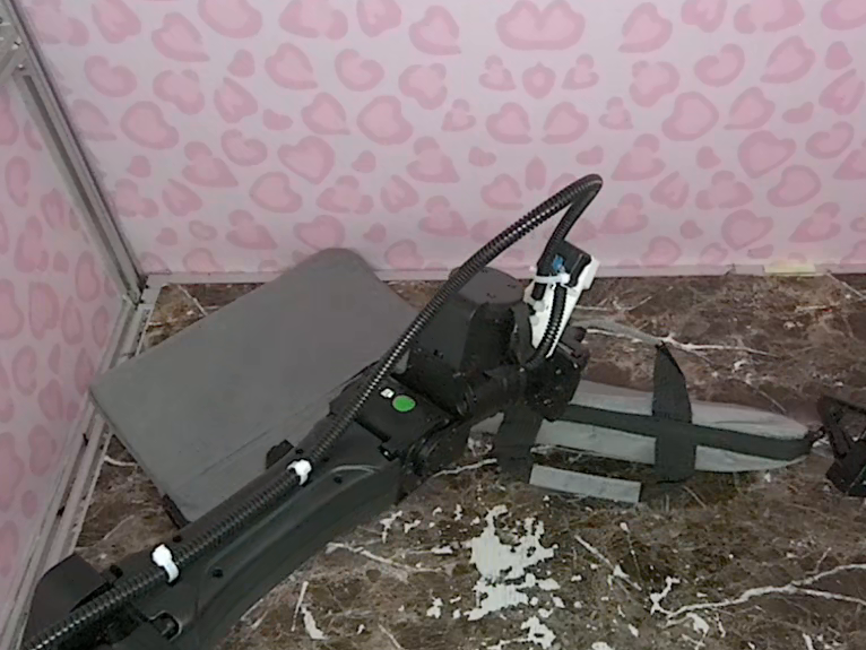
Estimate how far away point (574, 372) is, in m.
0.691
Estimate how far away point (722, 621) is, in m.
0.911
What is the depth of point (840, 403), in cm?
75.9
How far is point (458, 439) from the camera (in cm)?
60.4
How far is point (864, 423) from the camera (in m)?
0.724
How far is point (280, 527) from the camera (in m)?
0.503
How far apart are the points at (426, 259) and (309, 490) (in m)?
0.776
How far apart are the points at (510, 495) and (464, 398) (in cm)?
42.1
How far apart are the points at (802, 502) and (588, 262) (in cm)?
48.4
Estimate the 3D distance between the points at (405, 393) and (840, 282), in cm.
85.8
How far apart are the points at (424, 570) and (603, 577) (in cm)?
20.0
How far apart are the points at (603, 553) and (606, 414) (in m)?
0.232
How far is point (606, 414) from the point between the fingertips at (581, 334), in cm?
8.0
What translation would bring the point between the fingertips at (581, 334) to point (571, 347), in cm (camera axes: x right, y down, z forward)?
-1.8, 1.3, -9.4
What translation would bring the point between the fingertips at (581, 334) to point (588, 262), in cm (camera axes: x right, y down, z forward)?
-0.6, -5.6, -10.9
